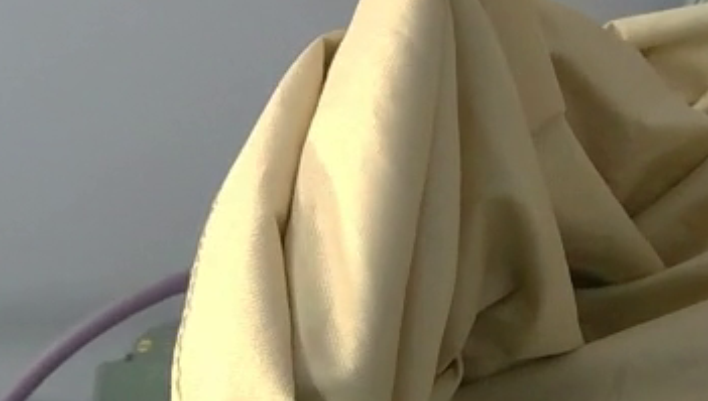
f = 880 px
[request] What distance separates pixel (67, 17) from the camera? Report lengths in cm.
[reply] Looks like 73.8 cm.
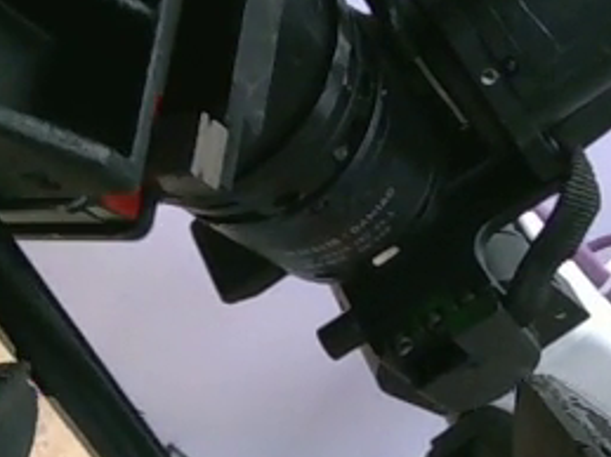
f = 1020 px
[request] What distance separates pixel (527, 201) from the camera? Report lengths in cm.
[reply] Looks like 24.6 cm.
